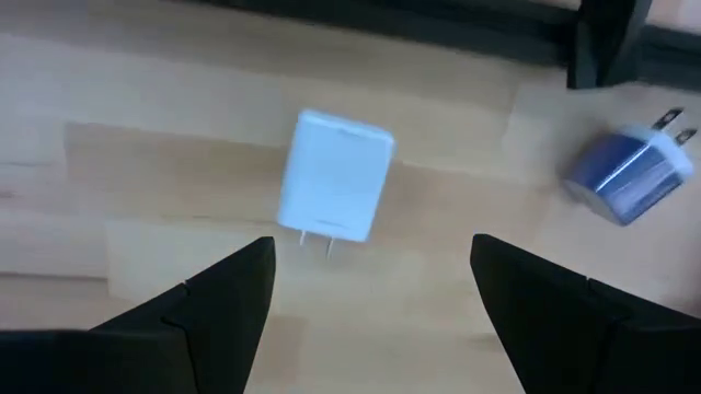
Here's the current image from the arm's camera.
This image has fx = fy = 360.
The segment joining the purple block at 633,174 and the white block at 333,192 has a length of 12.3 centimeters.
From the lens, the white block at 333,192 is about 13.8 centimeters away.
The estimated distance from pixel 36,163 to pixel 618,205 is 25.0 centimeters.
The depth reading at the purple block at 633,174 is 14.5 centimeters.
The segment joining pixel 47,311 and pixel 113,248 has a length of 5.0 centimeters.
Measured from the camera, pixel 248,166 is 16.0 centimeters away.
